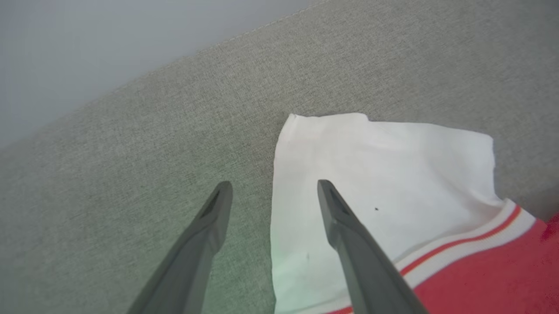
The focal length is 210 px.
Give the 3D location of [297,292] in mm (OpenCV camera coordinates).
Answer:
(10, 76, 126)

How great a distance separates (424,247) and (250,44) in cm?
18.3

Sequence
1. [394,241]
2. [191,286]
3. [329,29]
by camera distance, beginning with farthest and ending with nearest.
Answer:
[329,29]
[394,241]
[191,286]

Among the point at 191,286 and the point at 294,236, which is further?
the point at 294,236

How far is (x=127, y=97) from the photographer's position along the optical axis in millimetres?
152

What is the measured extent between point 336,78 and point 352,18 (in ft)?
0.20

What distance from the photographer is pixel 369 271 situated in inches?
2.49

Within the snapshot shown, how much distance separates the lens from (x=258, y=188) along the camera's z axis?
0.14 m

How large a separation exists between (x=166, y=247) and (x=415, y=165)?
0.17m

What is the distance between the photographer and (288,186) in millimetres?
138

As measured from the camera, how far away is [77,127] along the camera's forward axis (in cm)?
14.7

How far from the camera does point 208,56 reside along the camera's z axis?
0.526 ft

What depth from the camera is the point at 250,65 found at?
156 millimetres

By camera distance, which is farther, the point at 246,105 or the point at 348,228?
the point at 246,105

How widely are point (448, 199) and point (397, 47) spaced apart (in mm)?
118

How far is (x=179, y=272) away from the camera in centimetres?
6.2

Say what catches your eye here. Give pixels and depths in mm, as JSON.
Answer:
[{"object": "sleeve", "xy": [384, 168], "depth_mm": 138}]

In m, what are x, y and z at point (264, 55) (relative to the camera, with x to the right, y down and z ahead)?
(-0.011, -0.083, 0.157)
